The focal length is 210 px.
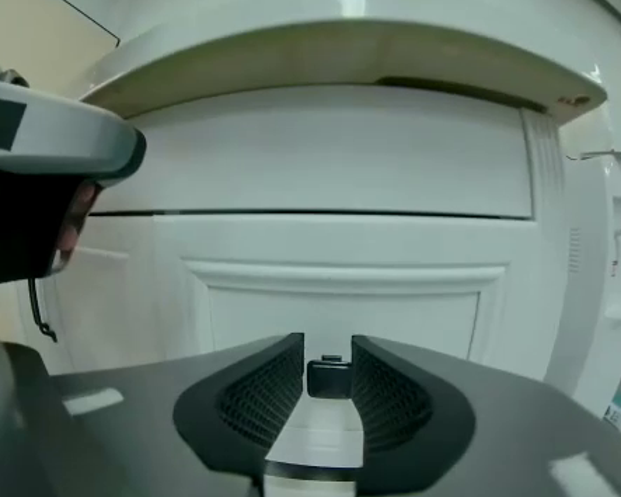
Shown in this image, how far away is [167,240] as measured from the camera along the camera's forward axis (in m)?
0.15

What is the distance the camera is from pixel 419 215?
12.9 centimetres

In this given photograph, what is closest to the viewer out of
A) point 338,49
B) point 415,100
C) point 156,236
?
point 338,49

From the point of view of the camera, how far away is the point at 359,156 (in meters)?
0.13

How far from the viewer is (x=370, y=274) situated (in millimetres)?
132

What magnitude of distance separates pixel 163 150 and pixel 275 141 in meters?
0.10

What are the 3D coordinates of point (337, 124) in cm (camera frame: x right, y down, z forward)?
(1.7, -8.5, 13.0)

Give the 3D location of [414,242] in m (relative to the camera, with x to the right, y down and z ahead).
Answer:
(0.068, -0.004, 0.129)

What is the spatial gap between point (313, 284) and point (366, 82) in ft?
0.49

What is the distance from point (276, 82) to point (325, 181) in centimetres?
8.4

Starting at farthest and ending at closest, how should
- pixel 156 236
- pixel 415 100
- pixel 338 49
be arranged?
pixel 156 236 > pixel 415 100 > pixel 338 49

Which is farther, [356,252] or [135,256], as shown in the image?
[135,256]

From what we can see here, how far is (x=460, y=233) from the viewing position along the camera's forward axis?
124 millimetres

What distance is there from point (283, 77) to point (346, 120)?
5.5cm

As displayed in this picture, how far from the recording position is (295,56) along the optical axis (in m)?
0.10

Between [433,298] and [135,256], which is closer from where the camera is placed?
[433,298]

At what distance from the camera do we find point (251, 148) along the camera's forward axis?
0.14 meters

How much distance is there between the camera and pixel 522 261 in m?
0.12

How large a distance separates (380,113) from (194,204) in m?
0.15

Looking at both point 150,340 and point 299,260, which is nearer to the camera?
point 299,260

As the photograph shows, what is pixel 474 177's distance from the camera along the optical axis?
120 millimetres

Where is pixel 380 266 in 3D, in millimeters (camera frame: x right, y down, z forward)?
(45, 12, 132)

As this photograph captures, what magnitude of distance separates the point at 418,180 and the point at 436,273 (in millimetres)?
64
